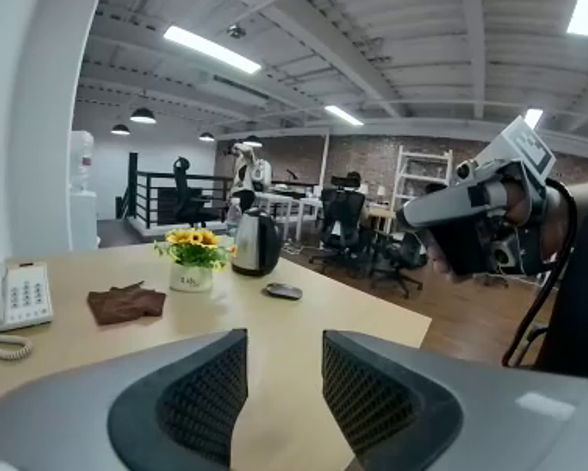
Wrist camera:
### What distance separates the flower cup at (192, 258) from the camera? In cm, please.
59.5 cm

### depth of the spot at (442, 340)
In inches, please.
67.2 in

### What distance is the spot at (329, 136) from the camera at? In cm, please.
495.0 cm

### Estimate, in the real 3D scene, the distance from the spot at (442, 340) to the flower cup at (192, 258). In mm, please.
2033 mm

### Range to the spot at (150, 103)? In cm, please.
435.3 cm

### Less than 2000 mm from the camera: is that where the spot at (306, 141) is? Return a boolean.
False

